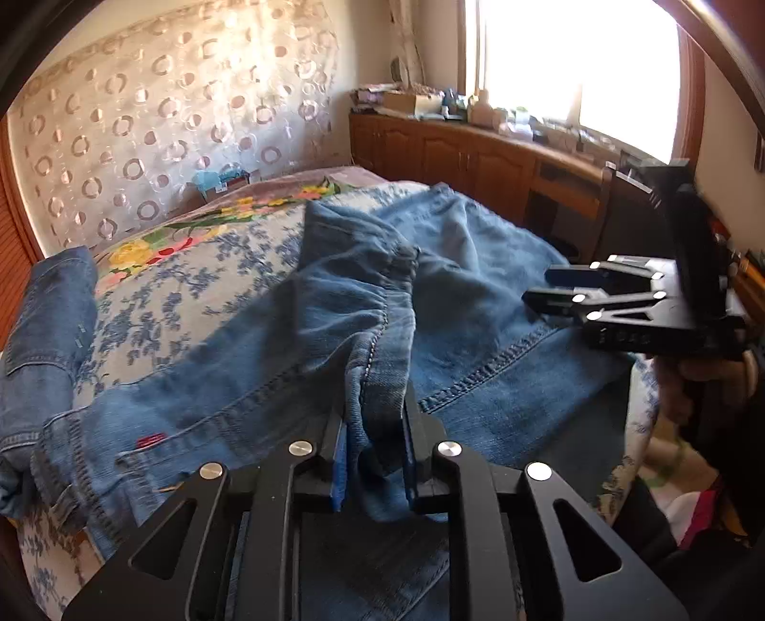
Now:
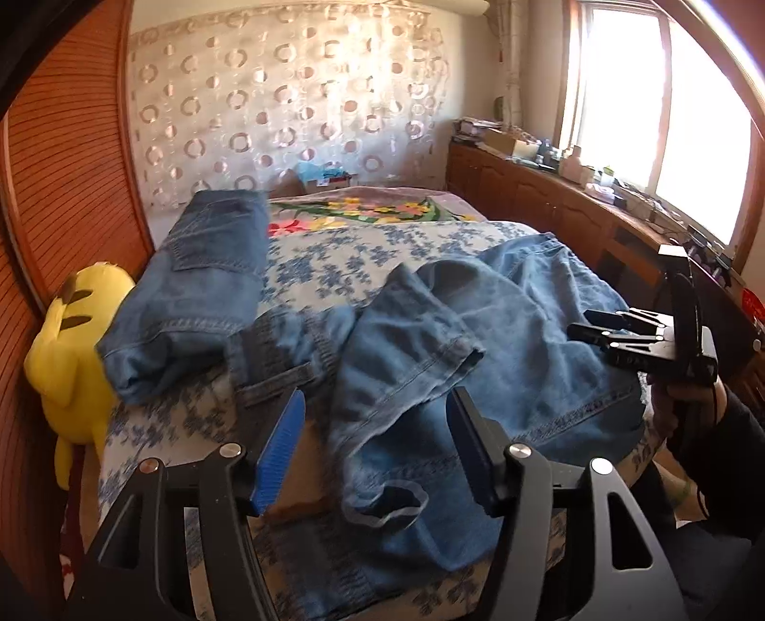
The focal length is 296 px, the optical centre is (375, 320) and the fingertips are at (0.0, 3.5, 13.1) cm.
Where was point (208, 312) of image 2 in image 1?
[22, 424]
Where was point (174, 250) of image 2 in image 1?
[8, 349]
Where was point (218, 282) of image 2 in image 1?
[28, 383]
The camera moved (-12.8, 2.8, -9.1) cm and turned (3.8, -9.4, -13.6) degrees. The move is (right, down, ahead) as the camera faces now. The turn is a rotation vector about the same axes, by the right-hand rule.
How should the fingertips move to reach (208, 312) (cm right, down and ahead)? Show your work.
In image 1: (22, 424)
Lens distortion: too large to triangulate
Depth ≈ 20.7 cm
Right of the camera ≈ -13.3 cm
Down from the camera ≈ -0.6 cm
From the fingertips = (right, down, depth) - fingertips = (-13.3, -0.6, 20.7) - (0.0, 3.5, 13.1) = (-13.3, -4.1, 7.6) cm
Between the fingers? no
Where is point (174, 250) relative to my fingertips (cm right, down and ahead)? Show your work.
In image 1: (8, 349)
Lens distortion: too large to triangulate
Depth ≈ 25.1 cm
Right of the camera ≈ -21.1 cm
Down from the camera ≈ -7.4 cm
From the fingertips = (right, down, depth) - fingertips = (-21.1, -7.4, 25.1) - (0.0, 3.5, 13.1) = (-21.1, -10.9, 12.0) cm
Between the fingers? no
